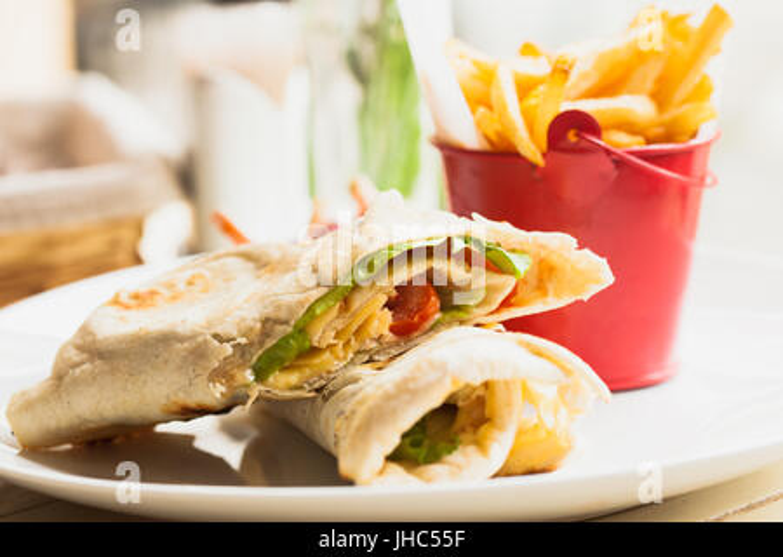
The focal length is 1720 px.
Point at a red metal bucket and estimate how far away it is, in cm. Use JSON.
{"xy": [606, 223], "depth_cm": 50.0}
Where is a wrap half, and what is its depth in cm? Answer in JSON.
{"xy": [294, 319], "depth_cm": 42.3}
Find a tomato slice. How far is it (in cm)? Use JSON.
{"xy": [413, 307], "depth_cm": 44.7}
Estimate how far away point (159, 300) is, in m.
0.456
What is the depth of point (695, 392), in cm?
50.0
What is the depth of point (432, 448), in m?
0.414
